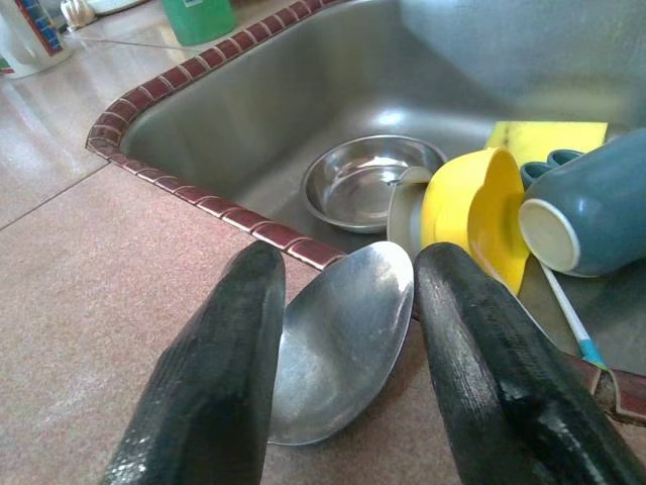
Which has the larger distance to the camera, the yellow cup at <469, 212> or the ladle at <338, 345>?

the yellow cup

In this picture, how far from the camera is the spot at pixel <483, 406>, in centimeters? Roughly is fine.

approximately 6 cm

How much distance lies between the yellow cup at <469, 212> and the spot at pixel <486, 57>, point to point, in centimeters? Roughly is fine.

approximately 23 cm

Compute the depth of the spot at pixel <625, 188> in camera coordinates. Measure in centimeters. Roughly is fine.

approximately 25 cm

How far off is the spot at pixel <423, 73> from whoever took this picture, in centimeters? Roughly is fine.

approximately 43 cm

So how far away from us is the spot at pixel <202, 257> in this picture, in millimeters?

approximately 154 mm

